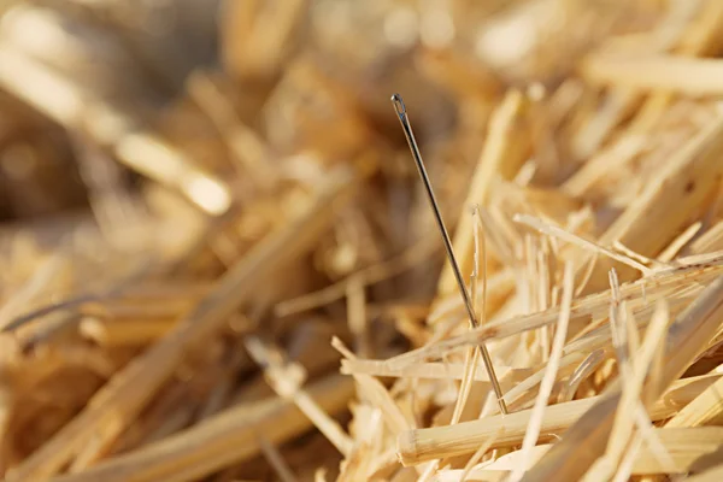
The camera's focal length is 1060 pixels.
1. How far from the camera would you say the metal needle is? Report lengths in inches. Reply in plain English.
Looking through the camera, the metal needle is about 5.1 in away.
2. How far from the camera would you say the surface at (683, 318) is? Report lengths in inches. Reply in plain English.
Looking through the camera, the surface at (683, 318) is about 5.0 in away.
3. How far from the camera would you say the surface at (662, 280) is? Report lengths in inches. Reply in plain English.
Looking through the camera, the surface at (662, 280) is about 5.3 in away.
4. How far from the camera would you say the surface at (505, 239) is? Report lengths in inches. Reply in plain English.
Looking through the camera, the surface at (505, 239) is about 6.4 in away.
